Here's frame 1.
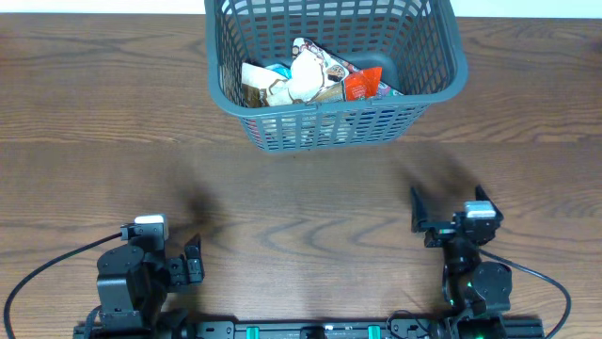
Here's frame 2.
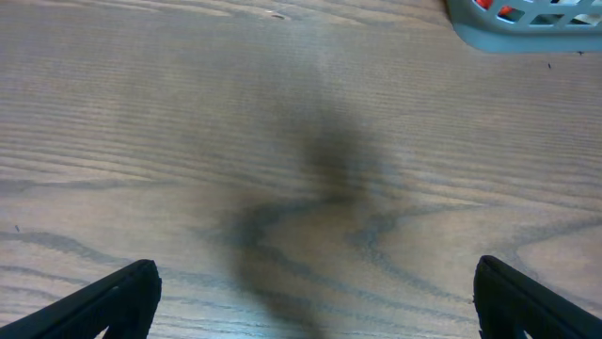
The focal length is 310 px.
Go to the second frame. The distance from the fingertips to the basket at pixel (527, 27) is 0.311 m.
